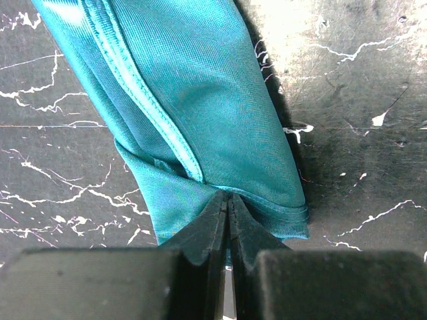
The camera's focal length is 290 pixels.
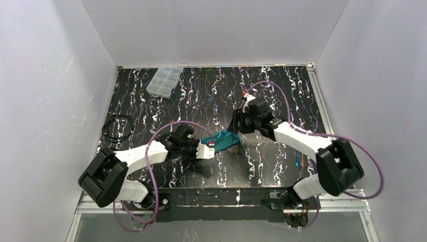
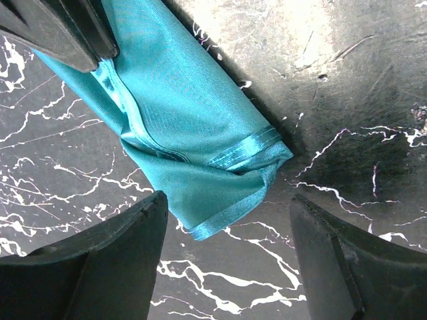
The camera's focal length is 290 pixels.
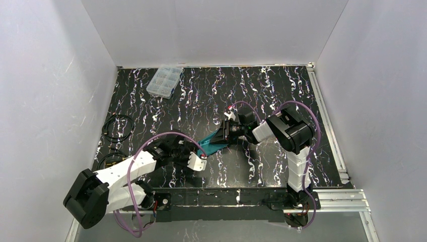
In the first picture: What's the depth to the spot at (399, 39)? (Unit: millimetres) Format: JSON {"estimate_mm": 104}
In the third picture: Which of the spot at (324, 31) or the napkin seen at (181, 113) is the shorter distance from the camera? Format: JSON {"estimate": "spot at (324, 31)"}
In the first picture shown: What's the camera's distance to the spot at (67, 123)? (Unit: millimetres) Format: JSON {"estimate_mm": 186}
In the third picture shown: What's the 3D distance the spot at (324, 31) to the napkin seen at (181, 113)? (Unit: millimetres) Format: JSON {"estimate_mm": 83}
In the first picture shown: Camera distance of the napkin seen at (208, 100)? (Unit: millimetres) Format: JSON {"estimate_mm": 123}
